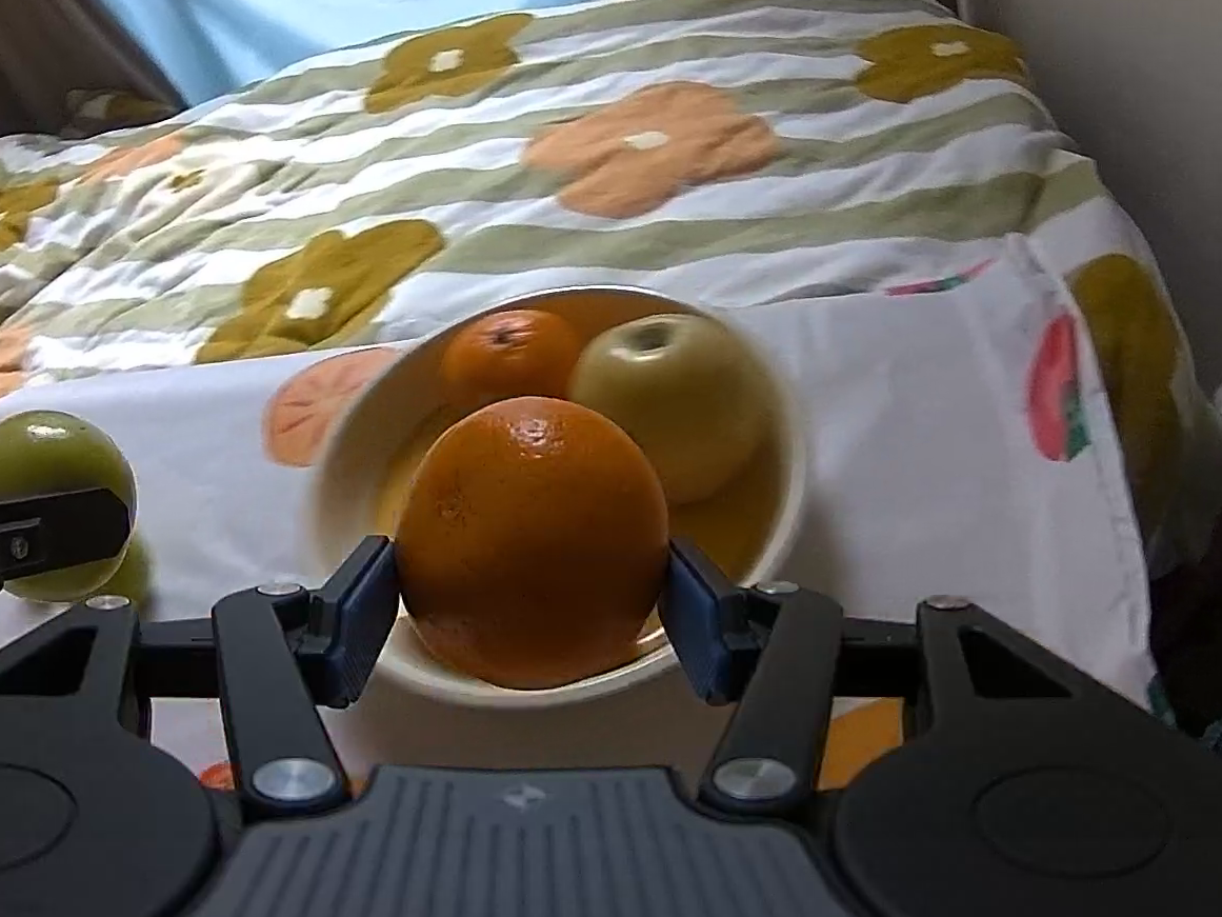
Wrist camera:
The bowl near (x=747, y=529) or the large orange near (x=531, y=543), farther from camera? The more distant is the bowl.
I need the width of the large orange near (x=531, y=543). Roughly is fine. I'd say 4 cm.
